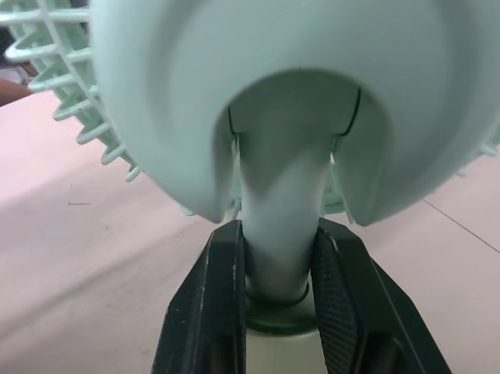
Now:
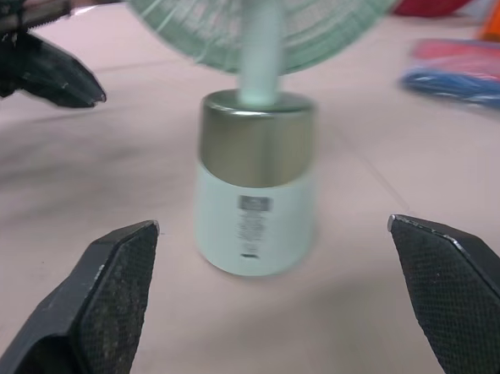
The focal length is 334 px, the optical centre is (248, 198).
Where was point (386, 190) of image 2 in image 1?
[464, 230]
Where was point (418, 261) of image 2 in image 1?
on the gripper
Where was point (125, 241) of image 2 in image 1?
on the gripper
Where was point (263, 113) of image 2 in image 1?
moved
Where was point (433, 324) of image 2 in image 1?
on the gripper
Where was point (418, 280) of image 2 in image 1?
on the gripper
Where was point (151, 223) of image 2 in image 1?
on the gripper
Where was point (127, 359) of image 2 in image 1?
on the gripper
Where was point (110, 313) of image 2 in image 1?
on the gripper
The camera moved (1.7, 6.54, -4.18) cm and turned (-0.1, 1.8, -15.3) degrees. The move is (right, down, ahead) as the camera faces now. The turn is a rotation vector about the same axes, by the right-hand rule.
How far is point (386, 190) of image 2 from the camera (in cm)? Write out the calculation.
Match in image 1: (464, 230)
Lens distortion: small
Without the rotation = (464, 230) rotated by (0.1, -1.8, 15.3) degrees = (434, 282)
Parallax in y = 282 − 190 = 92 px
Pixels from centre = 282 − 198 = 84 px
Depth = (focal length × move down − pixels from centre × move ahead) / parallax = (334 × 6.54 − 84 × (-4.18)) / 92 = (2184.36 − (-351.12)) / 92 = 2535.48 / 92 = 27.6 cm
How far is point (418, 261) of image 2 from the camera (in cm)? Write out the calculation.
Match in image 1: it moves with the camera, so can't triangulate
Depth by eye ≈ 8.4 cm
